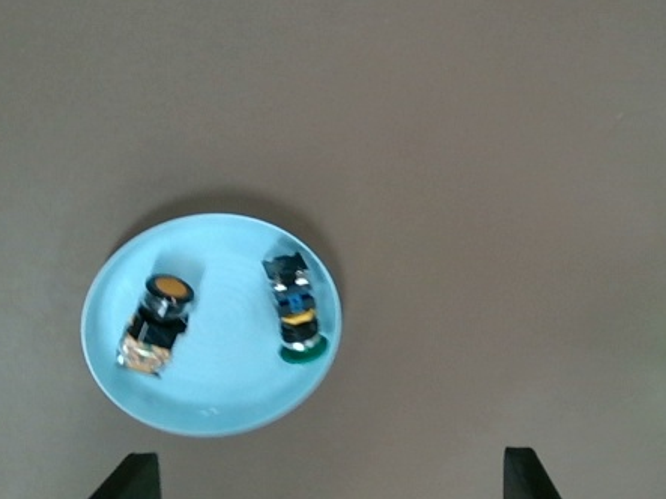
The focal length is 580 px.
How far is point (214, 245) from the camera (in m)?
0.419
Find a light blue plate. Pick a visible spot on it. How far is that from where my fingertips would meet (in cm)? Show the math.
Where the fingertips would meet: at (336, 462), depth ≈ 16.4 cm
Light blue plate: at (226, 385), depth ≈ 46.4 cm
Forward = object depth − fingertip depth = 46.4 − 16.4 = 30.0 cm
Right of the fingertips ≈ -10.7 cm
Down from the fingertips ≈ 5.2 cm
Straight-line distance = √(forward² + right² + down²) = √(30.0² + (-10.7)² + 5.2²) = 32.3 cm
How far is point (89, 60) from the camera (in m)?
0.360
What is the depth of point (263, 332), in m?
0.456
